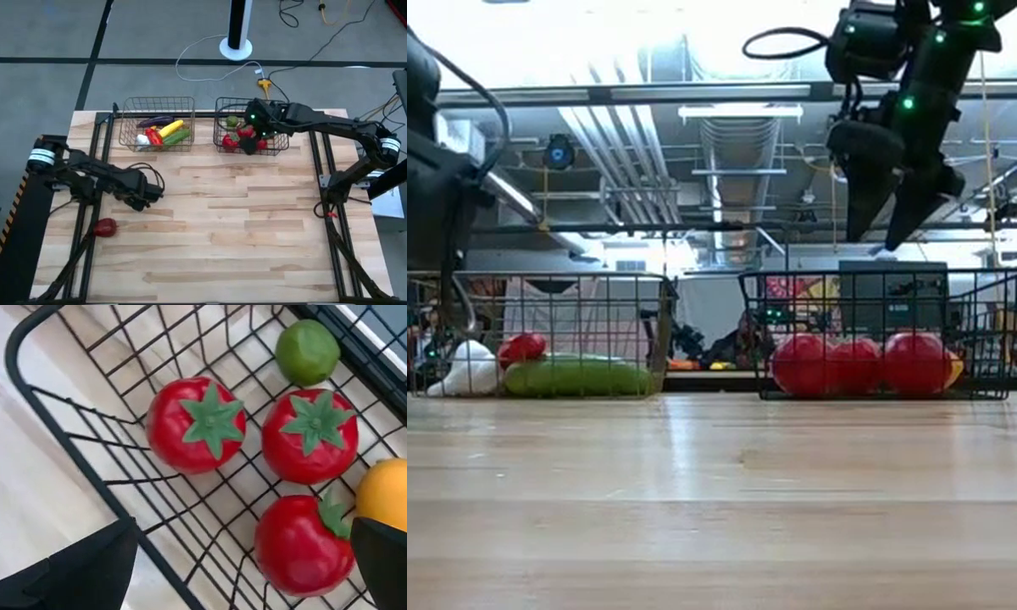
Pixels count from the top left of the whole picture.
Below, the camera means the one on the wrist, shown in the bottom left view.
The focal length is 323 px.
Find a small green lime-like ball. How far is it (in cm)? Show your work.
Position in the image: (308, 350)
Edges: (289, 327), (324, 380)
Apparent span = √((324 − 289)² + (380 − 327)²) = 64 px
True span ≈ 4.9 cm
Distance = focal length × true span / apparent span = 323 × 4.9 / 64 = 24.7 cm
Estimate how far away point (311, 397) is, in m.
0.215
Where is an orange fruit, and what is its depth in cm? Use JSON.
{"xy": [401, 500], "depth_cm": 21.5}
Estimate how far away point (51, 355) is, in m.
0.270
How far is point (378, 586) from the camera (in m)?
0.098
